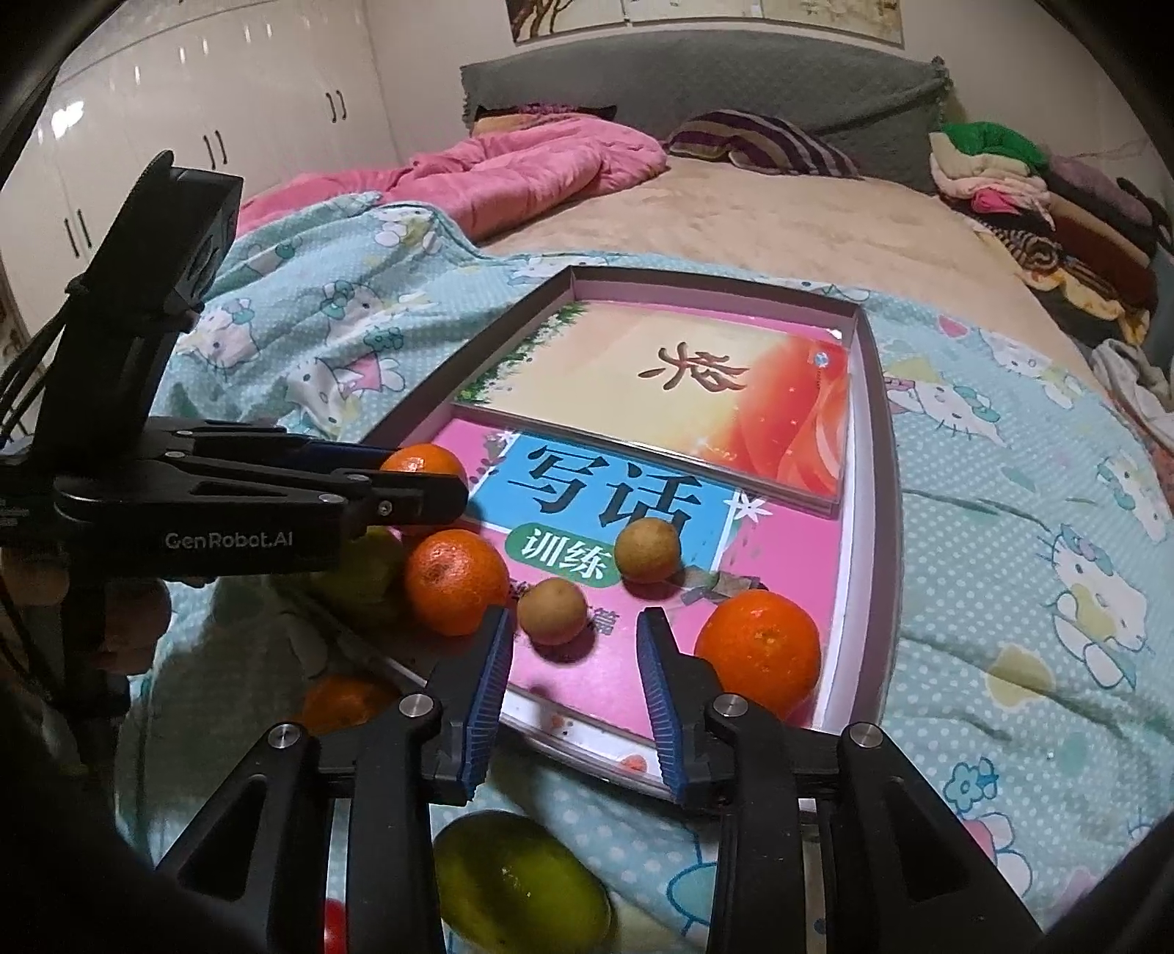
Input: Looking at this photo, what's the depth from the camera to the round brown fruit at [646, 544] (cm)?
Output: 15.3 cm
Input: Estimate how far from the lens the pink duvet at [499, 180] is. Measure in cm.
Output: 54.1 cm
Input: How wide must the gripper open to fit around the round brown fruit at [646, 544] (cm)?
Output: 2.3 cm
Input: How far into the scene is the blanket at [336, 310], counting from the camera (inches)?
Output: 14.3 in
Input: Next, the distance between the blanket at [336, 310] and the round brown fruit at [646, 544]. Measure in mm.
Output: 388 mm
